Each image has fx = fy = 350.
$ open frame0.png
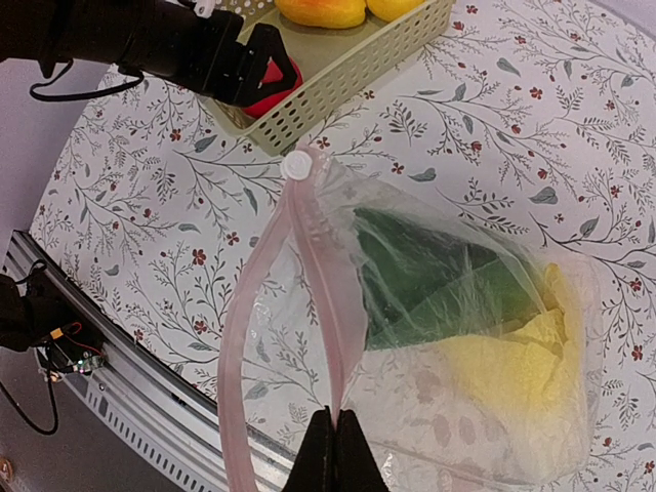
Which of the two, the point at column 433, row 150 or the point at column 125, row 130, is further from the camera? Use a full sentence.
In terms of distance to the camera, between the point at column 433, row 150 and the point at column 125, row 130 the larger belongs to the point at column 125, row 130.

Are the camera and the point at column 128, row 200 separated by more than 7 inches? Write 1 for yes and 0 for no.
1

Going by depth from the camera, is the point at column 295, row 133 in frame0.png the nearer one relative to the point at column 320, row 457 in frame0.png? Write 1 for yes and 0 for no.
0

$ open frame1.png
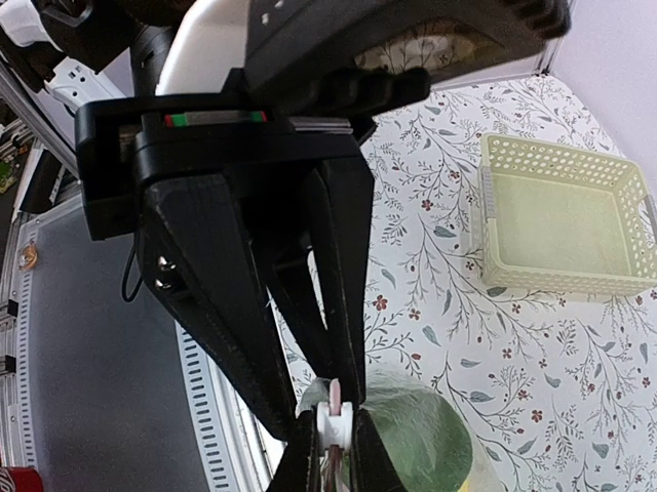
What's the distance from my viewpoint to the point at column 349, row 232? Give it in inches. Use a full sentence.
The depth at the point at column 349, row 232 is 4 inches.

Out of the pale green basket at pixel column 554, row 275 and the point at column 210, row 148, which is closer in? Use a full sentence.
Of the pale green basket at pixel column 554, row 275 and the point at column 210, row 148, the camera is closer to the point at column 210, row 148.

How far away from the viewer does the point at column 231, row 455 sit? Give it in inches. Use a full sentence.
The point at column 231, row 455 appears at a camera distance of 14 inches.

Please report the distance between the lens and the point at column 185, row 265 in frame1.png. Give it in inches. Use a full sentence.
The point at column 185, row 265 in frame1.png is at a depth of 3 inches.

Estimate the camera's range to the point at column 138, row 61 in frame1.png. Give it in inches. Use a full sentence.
The point at column 138, row 61 in frame1.png has a depth from the camera of 4 inches.

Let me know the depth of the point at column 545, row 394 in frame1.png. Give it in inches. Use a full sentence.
The point at column 545, row 394 in frame1.png appears at a camera distance of 14 inches.

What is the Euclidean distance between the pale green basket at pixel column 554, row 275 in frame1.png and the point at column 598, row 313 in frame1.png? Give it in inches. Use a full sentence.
The estimated distance from the point at column 598, row 313 in frame1.png to the pale green basket at pixel column 554, row 275 in frame1.png is 6 inches.

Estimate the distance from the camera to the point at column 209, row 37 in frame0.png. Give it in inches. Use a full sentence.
Relative to the camera, the point at column 209, row 37 in frame0.png sits at a depth of 8 inches.

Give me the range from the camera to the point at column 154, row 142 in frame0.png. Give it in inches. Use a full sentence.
The distance between the lens and the point at column 154, row 142 in frame0.png is 16 inches.

